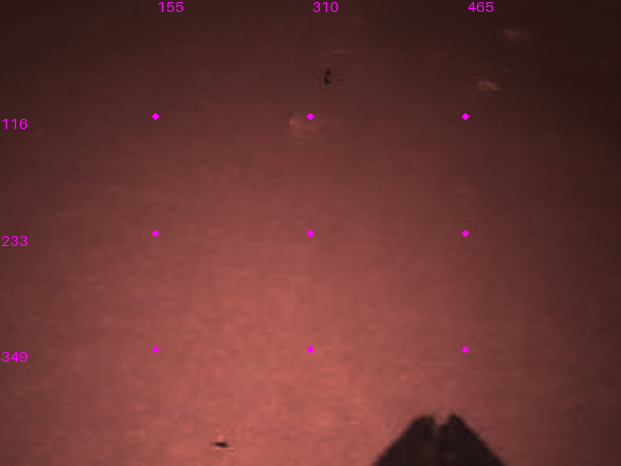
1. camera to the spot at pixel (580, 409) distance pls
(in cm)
Roughly 31.2 centimetres from the viewpoint.
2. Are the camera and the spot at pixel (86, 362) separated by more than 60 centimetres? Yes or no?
no
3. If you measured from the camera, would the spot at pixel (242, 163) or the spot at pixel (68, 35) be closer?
That's the spot at pixel (242, 163).
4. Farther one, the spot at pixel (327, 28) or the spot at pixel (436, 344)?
The more distant is the spot at pixel (327, 28).
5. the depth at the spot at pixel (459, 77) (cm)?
Somewhere near 50.8 centimetres.
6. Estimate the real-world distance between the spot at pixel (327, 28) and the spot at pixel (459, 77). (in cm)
Approximately 8.0 centimetres.
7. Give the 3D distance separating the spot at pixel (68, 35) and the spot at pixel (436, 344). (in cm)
Straight line: 26.8 centimetres.
